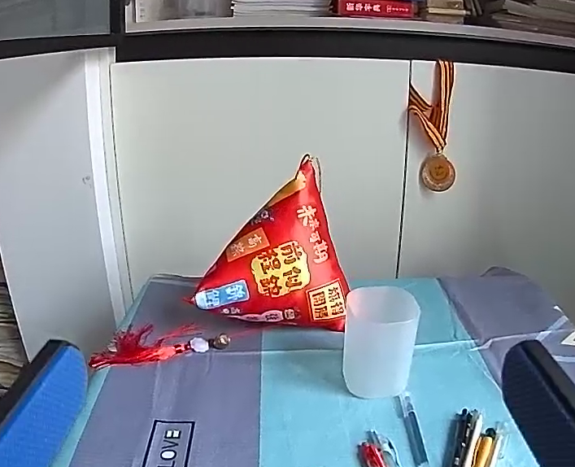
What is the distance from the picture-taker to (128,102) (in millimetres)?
815

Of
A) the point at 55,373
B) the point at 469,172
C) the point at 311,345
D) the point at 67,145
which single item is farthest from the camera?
the point at 469,172

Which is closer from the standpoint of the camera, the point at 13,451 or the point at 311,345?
the point at 13,451

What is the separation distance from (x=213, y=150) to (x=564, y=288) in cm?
78.3

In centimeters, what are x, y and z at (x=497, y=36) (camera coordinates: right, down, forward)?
(37.5, -34.9, 78.6)

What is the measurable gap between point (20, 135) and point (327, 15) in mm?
578

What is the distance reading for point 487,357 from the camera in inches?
20.84

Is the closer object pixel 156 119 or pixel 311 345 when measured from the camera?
pixel 311 345

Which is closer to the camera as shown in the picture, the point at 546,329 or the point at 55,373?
the point at 55,373

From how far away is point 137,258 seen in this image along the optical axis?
3.038 ft

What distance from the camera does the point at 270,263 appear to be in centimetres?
54.6

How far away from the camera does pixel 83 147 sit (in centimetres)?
78.0

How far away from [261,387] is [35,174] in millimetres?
575

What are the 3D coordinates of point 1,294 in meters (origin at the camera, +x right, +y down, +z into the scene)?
(-0.648, 0.147, 0.993)

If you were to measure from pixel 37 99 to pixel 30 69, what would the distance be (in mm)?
53

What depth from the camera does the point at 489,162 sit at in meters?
0.857

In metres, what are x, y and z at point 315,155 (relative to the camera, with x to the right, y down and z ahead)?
(0.049, -0.134, 0.853)

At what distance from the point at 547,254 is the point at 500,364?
52.1cm

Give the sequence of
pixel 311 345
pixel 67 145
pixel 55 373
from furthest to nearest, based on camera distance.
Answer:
1. pixel 67 145
2. pixel 311 345
3. pixel 55 373

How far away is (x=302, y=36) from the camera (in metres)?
0.794

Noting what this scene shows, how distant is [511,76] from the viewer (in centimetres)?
79.7

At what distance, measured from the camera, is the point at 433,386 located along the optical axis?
0.492m

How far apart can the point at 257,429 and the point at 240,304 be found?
0.505ft
